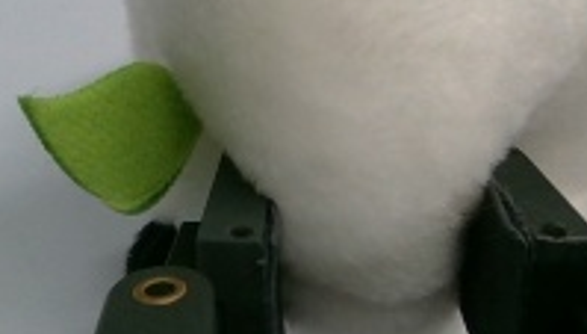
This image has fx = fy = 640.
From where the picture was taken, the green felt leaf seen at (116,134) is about 90 mm away.
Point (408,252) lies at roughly 89 mm from the camera.
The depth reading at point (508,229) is 77 mm.
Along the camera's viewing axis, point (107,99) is 89 mm out.
